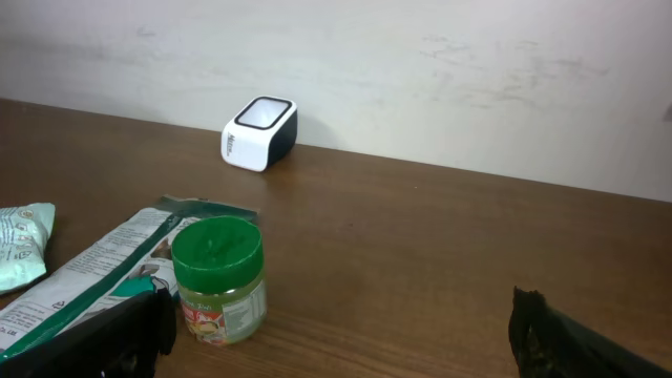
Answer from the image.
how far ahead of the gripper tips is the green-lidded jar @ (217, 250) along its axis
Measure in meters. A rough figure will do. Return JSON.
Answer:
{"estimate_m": 0.13}
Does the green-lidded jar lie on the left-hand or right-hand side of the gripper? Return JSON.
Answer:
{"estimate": "left"}
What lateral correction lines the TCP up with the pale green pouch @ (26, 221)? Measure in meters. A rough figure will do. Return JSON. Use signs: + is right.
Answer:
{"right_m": -0.29}
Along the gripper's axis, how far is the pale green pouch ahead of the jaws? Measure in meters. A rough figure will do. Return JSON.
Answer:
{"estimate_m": 0.20}
